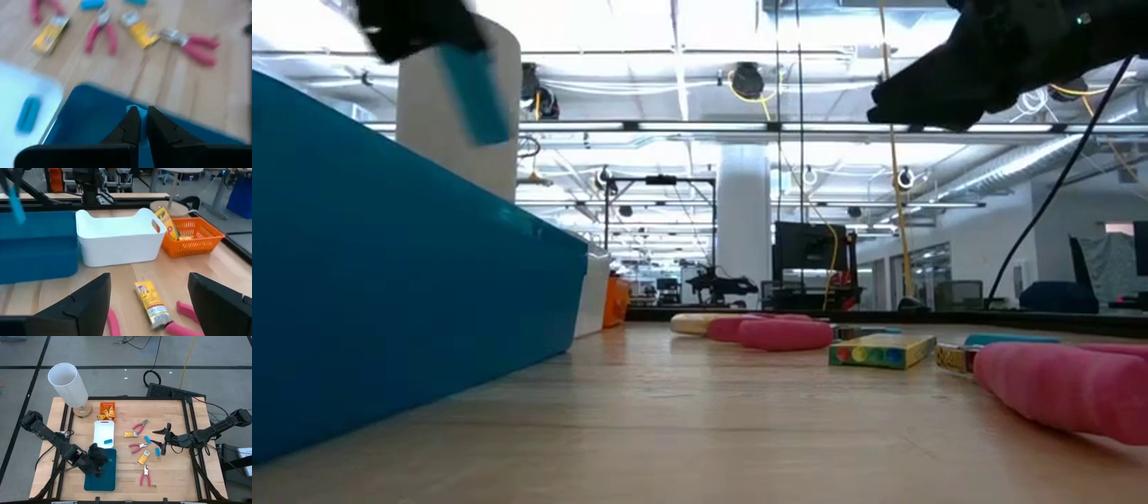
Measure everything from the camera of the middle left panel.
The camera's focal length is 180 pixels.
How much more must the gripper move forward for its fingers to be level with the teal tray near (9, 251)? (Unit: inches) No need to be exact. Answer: 11
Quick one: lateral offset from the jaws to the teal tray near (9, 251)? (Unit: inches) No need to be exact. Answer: left 12
